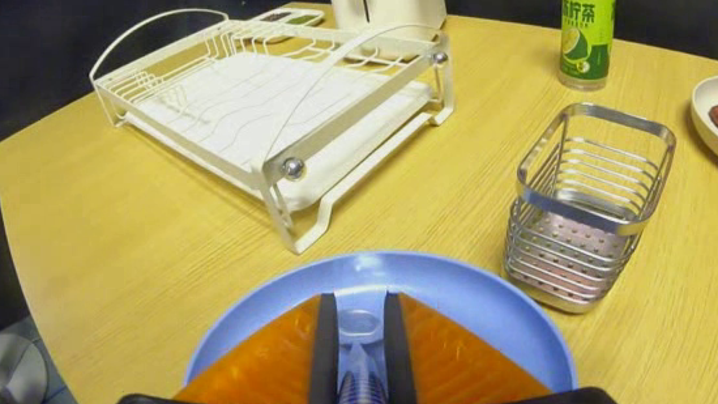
What's the z-distance of the wooden table @ column 146, row 239 from the camera? Report lengths in inches. A rough figure will do.
13
Which is nearer to the camera, would you say: the surface at column 12, row 232 or the surface at column 218, row 399?
surface at column 218, row 399
Is the camera more than 7.9in away from the dish rack @ column 274, row 103? Reply YES or NO.
YES
At what distance from the camera does the surface at column 62, row 360 appear? Report lengths in inches. A rough figure will do.
9
Of the surface at column 597, row 46 and the surface at column 81, row 187, which lies nearer to the camera?
surface at column 597, row 46
How far is the surface at column 252, row 212 from where the picture was taken? Report lengths in inches. A rough figure will do.
14
